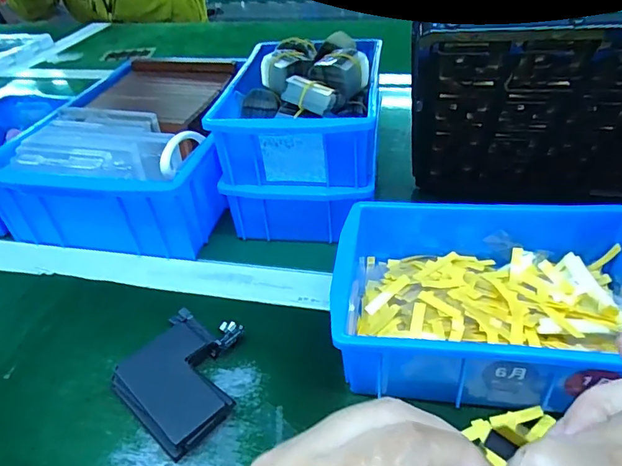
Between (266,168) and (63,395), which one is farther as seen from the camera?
(266,168)

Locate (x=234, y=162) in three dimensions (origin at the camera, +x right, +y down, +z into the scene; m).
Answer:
(-0.062, -0.058, 0.388)

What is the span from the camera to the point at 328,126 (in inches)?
14.09

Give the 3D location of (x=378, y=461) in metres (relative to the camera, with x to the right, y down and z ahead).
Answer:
(0.019, 0.064, 0.133)

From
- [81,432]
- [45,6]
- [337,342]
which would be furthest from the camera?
[45,6]

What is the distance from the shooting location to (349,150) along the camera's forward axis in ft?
1.192

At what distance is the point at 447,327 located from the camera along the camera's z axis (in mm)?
308

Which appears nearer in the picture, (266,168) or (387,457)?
(387,457)

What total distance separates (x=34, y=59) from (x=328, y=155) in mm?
890

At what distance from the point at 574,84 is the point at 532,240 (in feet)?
0.366

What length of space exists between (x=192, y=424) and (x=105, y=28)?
108.3 centimetres

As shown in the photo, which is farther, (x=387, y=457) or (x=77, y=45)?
(x=77, y=45)

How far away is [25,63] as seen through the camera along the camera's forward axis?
0.948 metres

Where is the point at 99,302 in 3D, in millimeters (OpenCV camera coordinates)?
(-175, 57, 393)

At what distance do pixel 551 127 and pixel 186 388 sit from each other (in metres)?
0.318

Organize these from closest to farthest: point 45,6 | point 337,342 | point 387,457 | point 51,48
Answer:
point 387,457 → point 337,342 → point 51,48 → point 45,6

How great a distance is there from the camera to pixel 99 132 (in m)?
0.466

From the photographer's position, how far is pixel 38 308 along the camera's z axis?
38.8 centimetres

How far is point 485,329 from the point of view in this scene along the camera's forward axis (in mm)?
303

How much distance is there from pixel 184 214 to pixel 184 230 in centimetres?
1.7

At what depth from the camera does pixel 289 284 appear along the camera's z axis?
392 mm

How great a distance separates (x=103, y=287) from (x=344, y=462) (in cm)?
32.6

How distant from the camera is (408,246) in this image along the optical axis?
0.379m
